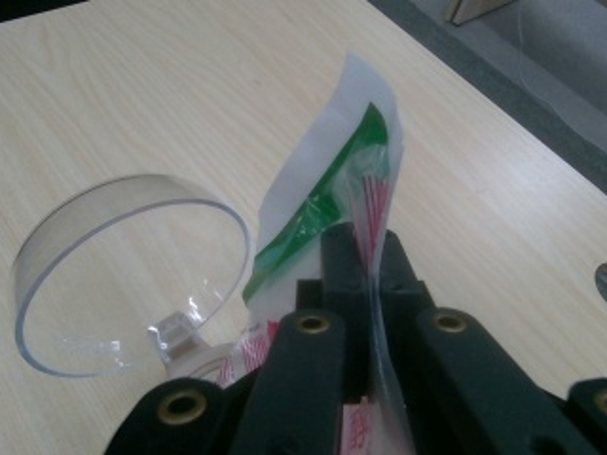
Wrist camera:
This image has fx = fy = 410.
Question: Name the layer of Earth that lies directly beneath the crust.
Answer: The mantle

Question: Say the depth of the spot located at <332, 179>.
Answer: The scene depth at the spot located at <332, 179> is 0.133 meters.

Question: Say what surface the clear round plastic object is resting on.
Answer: On a light wood-grain table

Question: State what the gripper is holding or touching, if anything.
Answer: The gripper is holding a plastic packet with white, green and red markings between its dark fingers.

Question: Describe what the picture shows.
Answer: A dark gripper pinches a white, green and red plastic packet above a light wood-grain table, with a clear round plastic object lying to the left.

